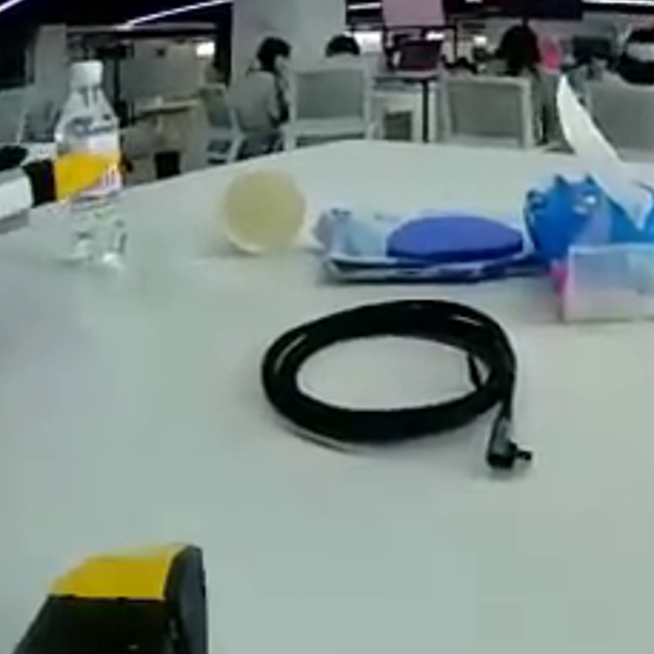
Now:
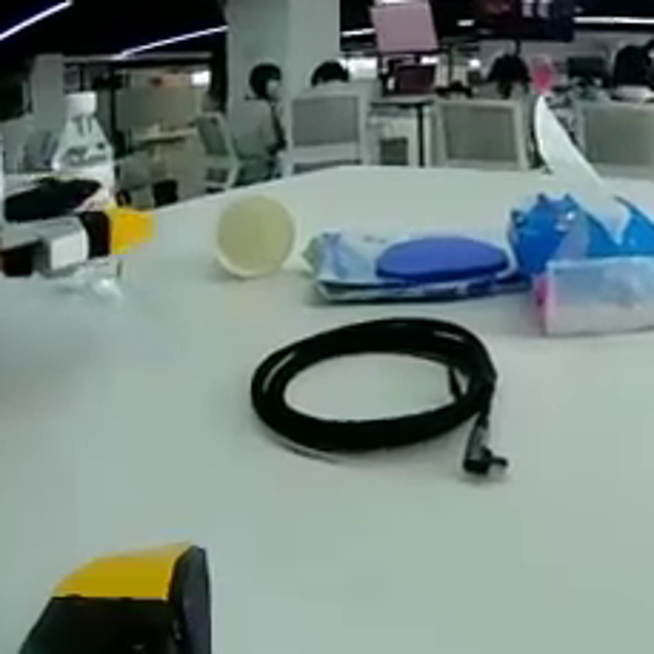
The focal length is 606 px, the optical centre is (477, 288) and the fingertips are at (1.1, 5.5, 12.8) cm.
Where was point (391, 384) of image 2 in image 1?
[408, 370]
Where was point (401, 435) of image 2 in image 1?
[418, 425]
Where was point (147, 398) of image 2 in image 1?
[151, 379]
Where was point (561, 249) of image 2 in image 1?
[582, 234]
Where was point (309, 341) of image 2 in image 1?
[322, 322]
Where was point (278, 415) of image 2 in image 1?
[290, 401]
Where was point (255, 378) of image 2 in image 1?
[266, 360]
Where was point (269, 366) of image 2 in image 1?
[280, 348]
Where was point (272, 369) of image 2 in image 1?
[283, 351]
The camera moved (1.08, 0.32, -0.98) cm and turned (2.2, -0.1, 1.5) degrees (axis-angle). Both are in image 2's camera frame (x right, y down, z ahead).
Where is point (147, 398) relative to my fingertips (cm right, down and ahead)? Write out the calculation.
Same point in image 1: (151, 379)
Lens distortion: too large to triangulate
Depth ≈ 29.5 cm
Right of the camera ≈ -18.3 cm
Down from the camera ≈ 6.1 cm
From the fingertips = (right, down, depth) - fingertips = (-18.3, 6.1, 29.5) - (1.1, 5.5, 12.8) = (-19.4, 0.6, 16.7) cm
Between the fingers? no
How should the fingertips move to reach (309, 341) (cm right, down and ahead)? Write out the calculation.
Same point in image 1: (322, 322)
Lens distortion: too large to triangulate
Depth ≈ 34.7 cm
Right of the camera ≈ -9.9 cm
Down from the camera ≈ 3.1 cm
From the fingertips = (right, down, depth) - fingertips = (-9.9, 3.1, 34.7) - (1.1, 5.5, 12.8) = (-11.0, -2.4, 21.9) cm
Between the fingers? no
